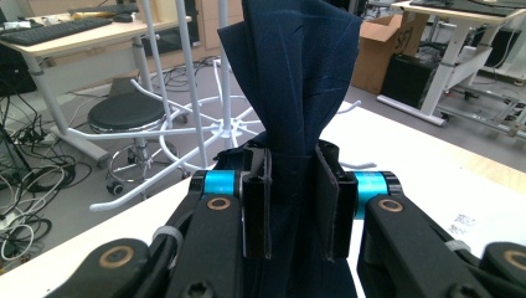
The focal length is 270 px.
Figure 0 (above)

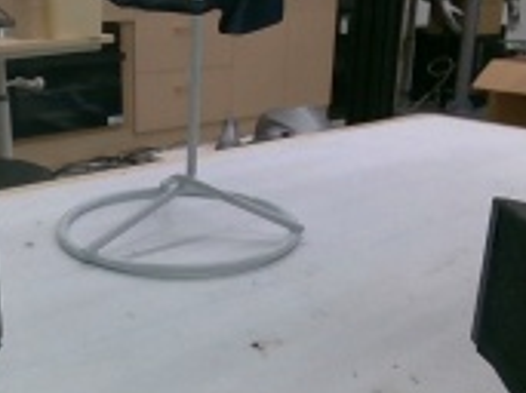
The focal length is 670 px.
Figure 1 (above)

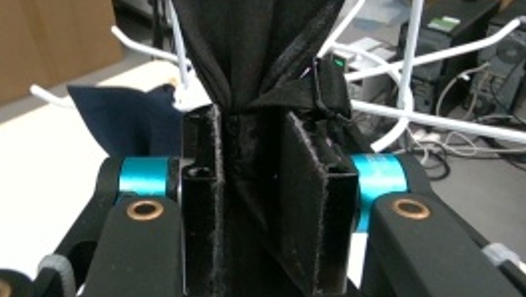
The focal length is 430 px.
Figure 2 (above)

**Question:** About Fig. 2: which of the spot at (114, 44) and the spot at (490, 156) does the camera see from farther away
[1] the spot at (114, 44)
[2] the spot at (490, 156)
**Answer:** 1

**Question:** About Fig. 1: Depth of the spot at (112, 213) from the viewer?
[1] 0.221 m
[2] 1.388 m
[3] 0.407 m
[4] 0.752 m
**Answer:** 3

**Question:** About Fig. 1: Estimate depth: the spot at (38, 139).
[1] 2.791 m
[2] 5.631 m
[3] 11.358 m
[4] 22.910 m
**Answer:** 1

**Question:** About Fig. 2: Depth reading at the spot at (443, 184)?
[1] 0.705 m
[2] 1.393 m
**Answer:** 2

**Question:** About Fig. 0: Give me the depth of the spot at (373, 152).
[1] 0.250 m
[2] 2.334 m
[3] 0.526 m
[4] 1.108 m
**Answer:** 3

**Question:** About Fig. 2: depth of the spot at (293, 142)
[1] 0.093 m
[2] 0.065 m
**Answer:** 1

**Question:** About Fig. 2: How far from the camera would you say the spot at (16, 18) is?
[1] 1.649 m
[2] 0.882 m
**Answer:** 1

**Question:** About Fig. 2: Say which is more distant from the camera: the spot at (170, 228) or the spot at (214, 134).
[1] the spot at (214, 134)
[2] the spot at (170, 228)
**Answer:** 1

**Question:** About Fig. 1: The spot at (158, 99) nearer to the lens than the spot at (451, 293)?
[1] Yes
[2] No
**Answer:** 2

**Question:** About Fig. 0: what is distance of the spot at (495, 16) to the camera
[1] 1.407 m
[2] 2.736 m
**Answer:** 1

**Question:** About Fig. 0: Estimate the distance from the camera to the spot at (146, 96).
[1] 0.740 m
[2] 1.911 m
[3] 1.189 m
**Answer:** 3

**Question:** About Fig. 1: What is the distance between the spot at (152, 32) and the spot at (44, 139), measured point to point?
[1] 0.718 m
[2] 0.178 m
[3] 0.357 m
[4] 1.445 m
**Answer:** 1

